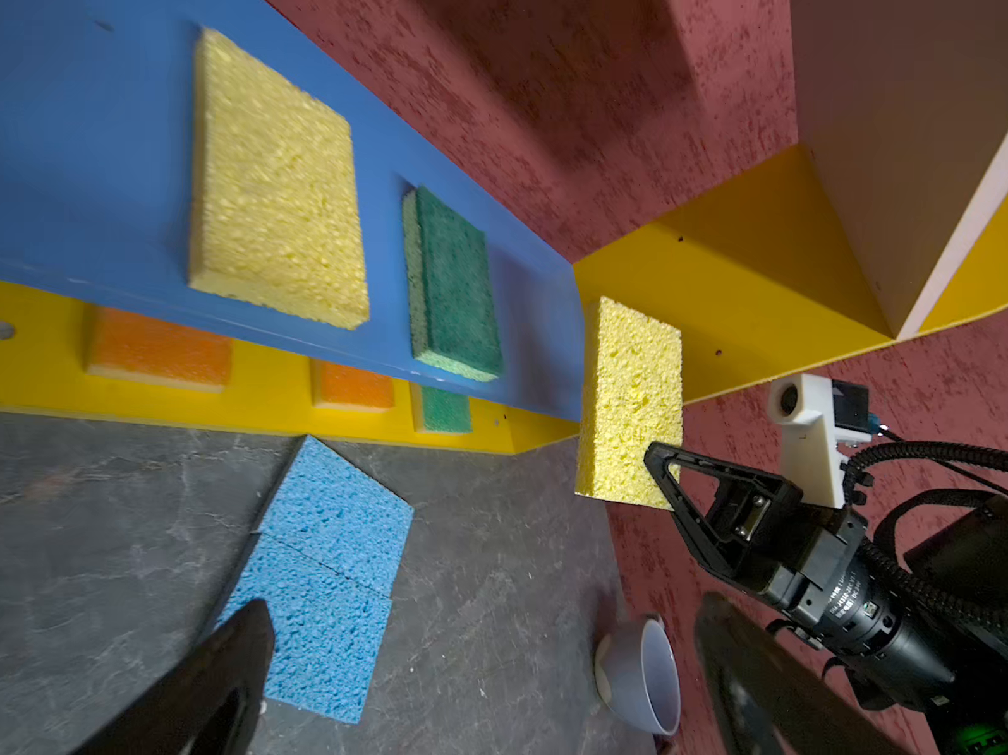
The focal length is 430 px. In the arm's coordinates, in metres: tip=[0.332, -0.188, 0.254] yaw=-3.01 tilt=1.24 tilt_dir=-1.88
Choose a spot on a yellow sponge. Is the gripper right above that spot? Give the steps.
Yellow sponge: pixel (276, 235)
Going straight down, the gripper lands at: (115, 650)
Gap right in the picture ≈ -0.040 m, ignoring height (the point only appears right of the landing spot because of the viewpoint)
Gap up in the picture ≈ 0.142 m
Picture right, in the arm's axes = (cos(yaw), sin(yaw)) = (cos(-3.01), sin(-3.01)) = (-0.991, -0.131)
Picture up, in the arm's axes = (-sin(yaw), cos(yaw)) = (0.131, -0.991)
Move = gap right × picture right + gap up × picture up = -0.040 × (-0.991, -0.131) + 0.142 × (0.131, -0.991) = (0.058, -0.135) m
New position = tip + move = (0.332, -0.188) + (0.058, -0.135) = (0.390, -0.323) m
Distance to move = √(0.058² + (-0.135)²) = 0.147 m
Lined up (within 0.02 m)? 0.147 ≥ 0.02, so no
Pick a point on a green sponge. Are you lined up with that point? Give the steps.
Green sponge: pixel (453, 324)
Going straight down, the gripper lands at: (115, 650)
Gap right in the picture ≈ 0.070 m
Gap up in the picture ≈ 0.160 m
Picture right, in the arm's axes = (cos(yaw), sin(yaw)) = (cos(-3.01), sin(-3.01)) = (-0.991, -0.131)
Picture up, in the arm's axes = (-sin(yaw), cos(yaw)) = (0.131, -0.991)
Move = gap right × picture right + gap up × picture up = 0.070 × (-0.991, -0.131) + 0.160 × (0.131, -0.991) = (-0.048, -0.168) m
New position = tip + move = (0.332, -0.188) + (-0.048, -0.168) = (0.284, -0.356) m
Distance to move = √((-0.048)² + (-0.168)²) = 0.175 m
Lined up (within 0.02 m)? 0.175 ≥ 0.02, so no
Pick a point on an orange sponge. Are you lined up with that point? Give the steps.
Orange sponge: pixel (150, 351)
Going straight down, the gripper lands at: (115, 650)
Gap right in the picture ≈ -0.045 m, ignoring height (the point only appears right of the landing spot because of the viewpoint)
Gap up in the picture ≈ 0.138 m
Picture right, in the arm's axes = (cos(yaw), sin(yaw)) = (cos(-3.01), sin(-3.01)) = (-0.991, -0.131)
Picture up, in the arm's axes = (-sin(yaw), cos(yaw)) = (0.131, -0.991)
Move = gap right × picture right + gap up × picture up = -0.045 × (-0.991, -0.131) + 0.138 × (0.131, -0.991) = (0.063, -0.131) m
New position = tip + move = (0.332, -0.188) + (0.063, -0.131) = (0.395, -0.319) m
Distance to move = √(0.063² + (-0.131)²) = 0.145 m
Lined up (within 0.02 m)? 0.145 ≥ 0.02, so no
